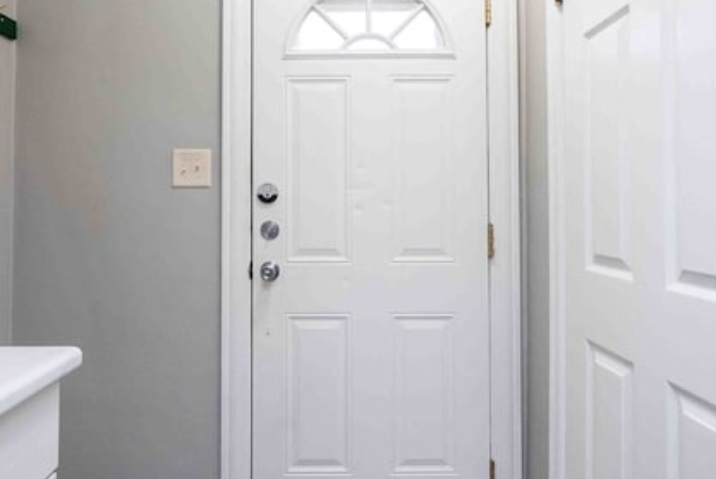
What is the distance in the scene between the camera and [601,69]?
1.20 meters

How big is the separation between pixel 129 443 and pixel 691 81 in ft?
6.14

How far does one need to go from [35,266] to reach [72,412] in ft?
1.69

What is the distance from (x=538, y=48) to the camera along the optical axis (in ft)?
5.28

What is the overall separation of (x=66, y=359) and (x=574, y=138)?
1250mm

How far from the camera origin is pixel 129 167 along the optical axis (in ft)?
5.80

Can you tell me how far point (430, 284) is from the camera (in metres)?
1.75

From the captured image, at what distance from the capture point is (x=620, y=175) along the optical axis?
111 centimetres

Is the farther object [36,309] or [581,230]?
[36,309]

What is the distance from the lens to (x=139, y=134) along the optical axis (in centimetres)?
177

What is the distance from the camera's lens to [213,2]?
5.78 ft

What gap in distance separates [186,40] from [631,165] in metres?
1.45

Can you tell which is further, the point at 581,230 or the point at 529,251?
the point at 529,251

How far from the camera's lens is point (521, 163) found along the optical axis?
1740mm

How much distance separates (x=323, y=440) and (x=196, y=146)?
3.56ft

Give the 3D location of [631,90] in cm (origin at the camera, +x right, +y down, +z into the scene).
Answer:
(56, -31, 107)

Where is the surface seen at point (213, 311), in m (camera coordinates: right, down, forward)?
(-0.49, 0.25, 1.76)

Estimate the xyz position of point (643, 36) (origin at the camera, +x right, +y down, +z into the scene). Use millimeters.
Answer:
(563, -401, 1020)

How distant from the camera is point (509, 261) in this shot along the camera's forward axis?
5.71ft

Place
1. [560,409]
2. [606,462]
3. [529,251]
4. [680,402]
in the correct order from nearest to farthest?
[680,402]
[606,462]
[560,409]
[529,251]

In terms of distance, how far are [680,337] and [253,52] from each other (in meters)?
1.49

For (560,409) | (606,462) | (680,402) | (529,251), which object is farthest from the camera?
(529,251)

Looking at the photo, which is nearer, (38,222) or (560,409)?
(560,409)
